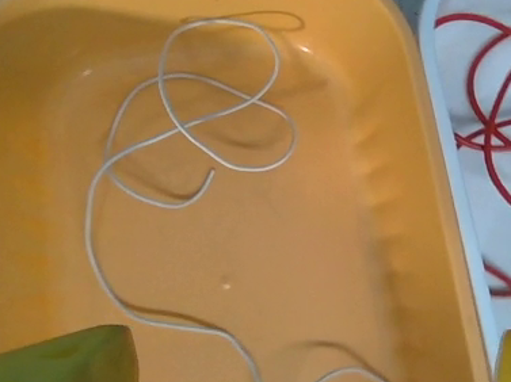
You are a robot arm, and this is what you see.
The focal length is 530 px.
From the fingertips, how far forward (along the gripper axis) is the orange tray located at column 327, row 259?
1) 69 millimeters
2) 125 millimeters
2
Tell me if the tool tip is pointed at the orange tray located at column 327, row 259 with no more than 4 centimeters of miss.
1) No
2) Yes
1
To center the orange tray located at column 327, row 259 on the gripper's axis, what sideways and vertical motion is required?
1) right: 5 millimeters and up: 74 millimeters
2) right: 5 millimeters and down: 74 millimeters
2
